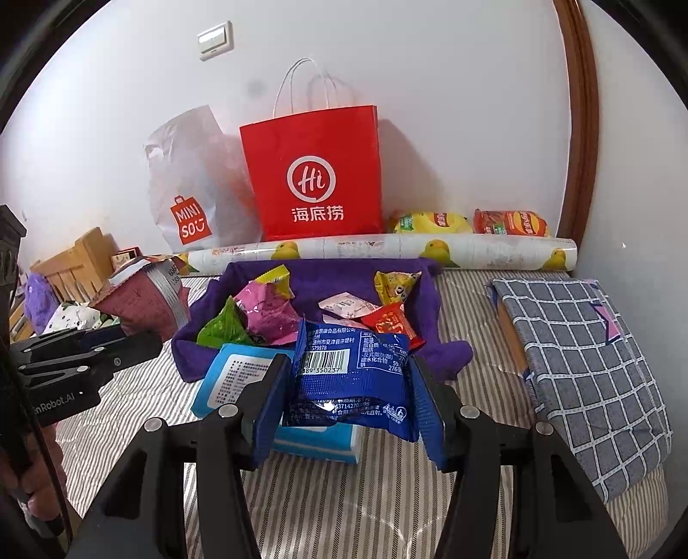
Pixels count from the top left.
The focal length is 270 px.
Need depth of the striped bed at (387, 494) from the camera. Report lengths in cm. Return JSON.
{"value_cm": 17.7}
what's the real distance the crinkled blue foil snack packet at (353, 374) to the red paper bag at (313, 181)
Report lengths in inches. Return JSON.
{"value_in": 15.2}
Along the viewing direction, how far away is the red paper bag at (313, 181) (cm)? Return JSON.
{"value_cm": 41.3}
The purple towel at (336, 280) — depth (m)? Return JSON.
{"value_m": 0.423}
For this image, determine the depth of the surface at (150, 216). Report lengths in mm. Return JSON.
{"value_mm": 604}
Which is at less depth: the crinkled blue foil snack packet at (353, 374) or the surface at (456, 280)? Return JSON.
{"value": "crinkled blue foil snack packet at (353, 374)"}
